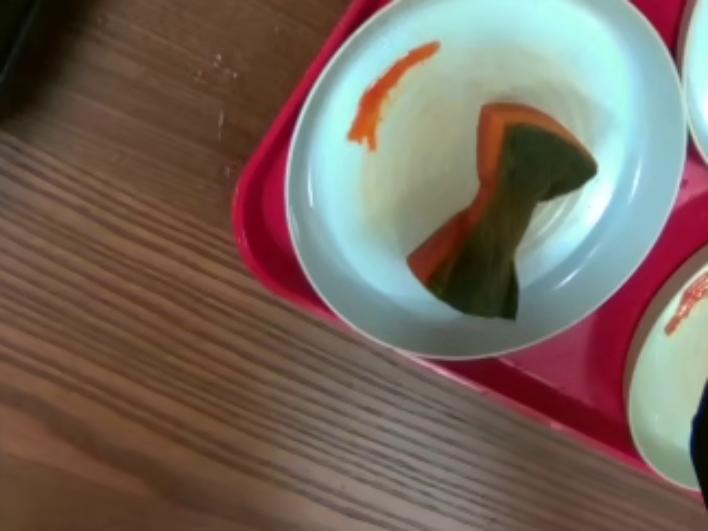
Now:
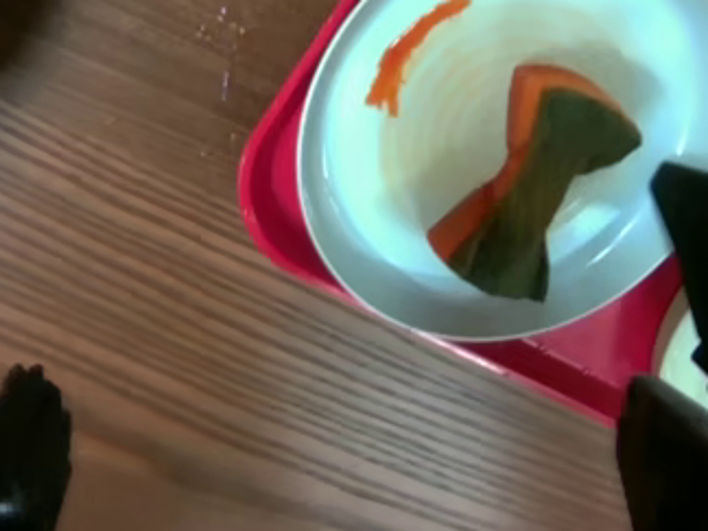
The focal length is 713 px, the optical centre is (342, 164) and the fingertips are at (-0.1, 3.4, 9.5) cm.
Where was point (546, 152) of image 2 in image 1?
[511, 181]
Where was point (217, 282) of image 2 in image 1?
[213, 307]
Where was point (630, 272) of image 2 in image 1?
[596, 292]
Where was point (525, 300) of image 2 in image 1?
[497, 319]
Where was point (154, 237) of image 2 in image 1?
[155, 264]
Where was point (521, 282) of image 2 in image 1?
[492, 302]
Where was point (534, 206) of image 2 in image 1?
[502, 230]
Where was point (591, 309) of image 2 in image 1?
[561, 327]
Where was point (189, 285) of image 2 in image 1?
[187, 309]
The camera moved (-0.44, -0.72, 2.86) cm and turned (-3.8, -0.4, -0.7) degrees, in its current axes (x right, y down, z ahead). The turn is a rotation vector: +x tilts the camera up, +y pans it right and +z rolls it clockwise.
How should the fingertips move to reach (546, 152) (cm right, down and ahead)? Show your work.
In image 1: (511, 181)
Lens distortion: small
With the camera's turn undone = (511, 181) rotated by (3.8, 0.4, 0.7) degrees = (516, 136)
Disparity in x = 516 - 546 = -30 px
Pixels from centre = 516 - 342 = 174 px
Depth = (focal length * move right - pixels from centre * move ahead) / disparity = (713 * (-0.44) - 174 * 2.86) / (-30) = (-313.72 - 497.64) / (-30) = -811.36 / (-30) = 27.0 cm
Right of the camera = (x - centre x) * depth / focal length = (546 - 342) * 27.0 / 713 = 7.7 cm
Down from the camera = (y - centre y) * depth / focal length = (152 - 164) * 27.0 / 713 = -0.5 cm
From the fingertips = (right, down, depth) - fingertips = (7.7, -0.5, 27.0) - (-0.1, 3.4, 9.5) = (7.8, -3.9, 17.5) cm
Between the fingers? no
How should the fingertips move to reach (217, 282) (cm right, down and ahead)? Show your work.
In image 1: (213, 307)
Lens distortion: small
With the camera's turn undone = (213, 307) rotated by (3.8, 0.4, 0.7) degrees = (218, 257)
Disparity in y = 257 - 282 = -25 px
Pixels from centre = 257 - 164 = 93 px
Depth = (focal length * move down - pixels from centre * move ahead) / disparity = (713 * (-0.72) - 93 * 2.86) / (-25) = (-513.36 - 265.98) / (-25) = -779.34 / (-25) = 31.2 cm
Right of the camera = (x - centre x) * depth / focal length = (217 - 342) * 31.2 / 713 = -5.5 cm
Down from the camera = (y - centre y) * depth / focal length = (282 - 164) * 31.2 / 713 = 5.2 cm
From the fingertips = (right, down, depth) - fingertips = (-5.5, 5.2, 31.2) - (-0.1, 3.4, 9.5) = (-5.4, 1.8, 21.7) cm
Between the fingers? no
